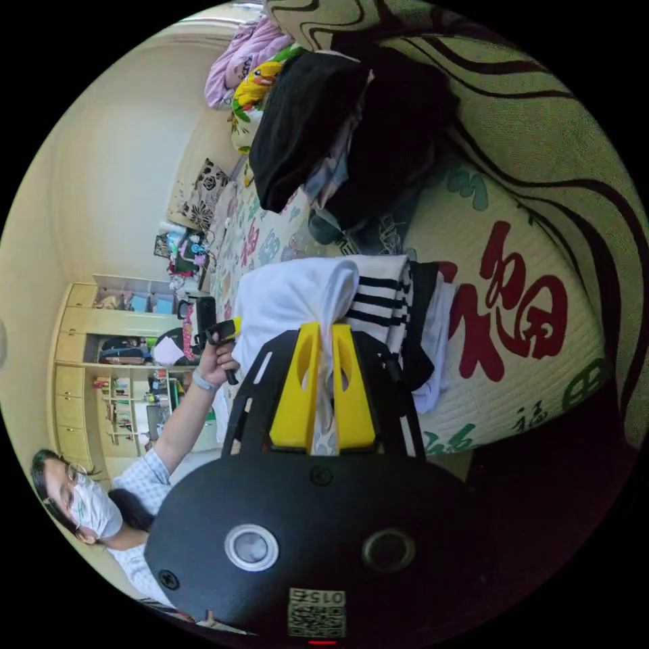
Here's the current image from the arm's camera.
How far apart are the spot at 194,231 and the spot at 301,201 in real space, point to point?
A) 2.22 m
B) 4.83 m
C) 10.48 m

A

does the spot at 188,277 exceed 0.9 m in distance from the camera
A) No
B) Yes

B

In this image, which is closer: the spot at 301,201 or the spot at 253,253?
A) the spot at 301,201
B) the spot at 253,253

A

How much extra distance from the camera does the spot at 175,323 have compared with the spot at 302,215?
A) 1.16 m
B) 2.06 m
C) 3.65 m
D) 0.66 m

B

